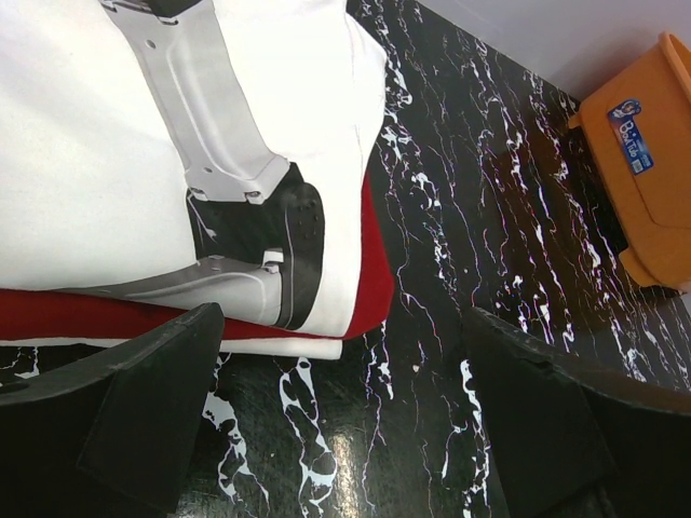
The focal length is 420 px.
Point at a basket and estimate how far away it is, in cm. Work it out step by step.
Position in the image: (642, 162)
Edges: (629, 66), (629, 274)
Apparent size = 274 - 66 = 208 px
True size: about 32.2 cm
Distance = focal length * true size / apparent size = 420 * 32.2 / 208 = 65.0 cm
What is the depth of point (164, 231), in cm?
15.2
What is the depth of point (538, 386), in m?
0.09
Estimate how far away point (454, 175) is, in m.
0.46
